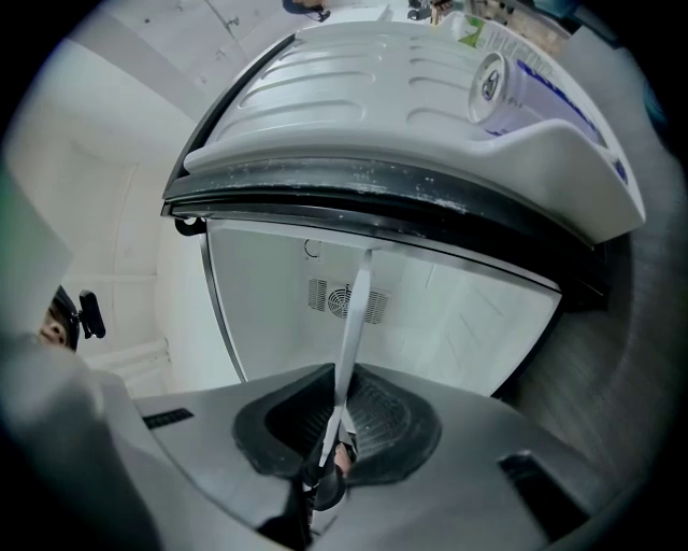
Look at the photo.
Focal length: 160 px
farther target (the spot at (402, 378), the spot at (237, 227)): The spot at (237, 227)
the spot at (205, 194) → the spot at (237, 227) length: 0.069 m
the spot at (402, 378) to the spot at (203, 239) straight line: 0.254 m
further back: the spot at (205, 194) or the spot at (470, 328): The spot at (470, 328)
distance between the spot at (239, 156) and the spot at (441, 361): 0.453 m
